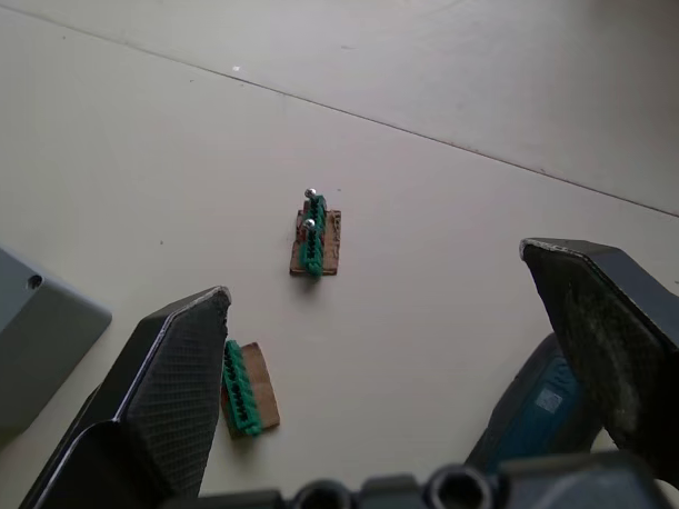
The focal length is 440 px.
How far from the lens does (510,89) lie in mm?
290

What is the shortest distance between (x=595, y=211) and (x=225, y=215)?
8.37 inches

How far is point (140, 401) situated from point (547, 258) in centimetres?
8.0

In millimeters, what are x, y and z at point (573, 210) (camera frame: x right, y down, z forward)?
(134, -25, 248)

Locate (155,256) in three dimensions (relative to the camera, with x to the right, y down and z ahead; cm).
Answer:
(-10.4, 0.1, 24.7)

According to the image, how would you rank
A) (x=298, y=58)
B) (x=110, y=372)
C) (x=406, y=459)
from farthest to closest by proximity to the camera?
(x=298, y=58) > (x=406, y=459) > (x=110, y=372)

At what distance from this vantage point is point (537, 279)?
0.098 meters

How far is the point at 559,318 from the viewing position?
88mm

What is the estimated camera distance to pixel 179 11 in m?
0.330

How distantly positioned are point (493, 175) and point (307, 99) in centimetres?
13.2

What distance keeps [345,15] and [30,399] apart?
31.5 cm

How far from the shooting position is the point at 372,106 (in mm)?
289

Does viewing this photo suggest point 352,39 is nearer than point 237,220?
No

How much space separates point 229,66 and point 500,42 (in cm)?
19.4

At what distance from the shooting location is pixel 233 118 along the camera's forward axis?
29.0cm

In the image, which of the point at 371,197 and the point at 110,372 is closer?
the point at 110,372

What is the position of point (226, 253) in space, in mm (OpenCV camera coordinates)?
(-63, 0, 245)

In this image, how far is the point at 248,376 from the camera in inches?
8.41

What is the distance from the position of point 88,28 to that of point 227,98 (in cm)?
13.2

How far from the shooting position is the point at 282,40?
0.319 metres

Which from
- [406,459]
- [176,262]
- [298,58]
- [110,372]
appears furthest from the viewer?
[298,58]

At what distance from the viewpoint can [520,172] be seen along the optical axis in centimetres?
26.1
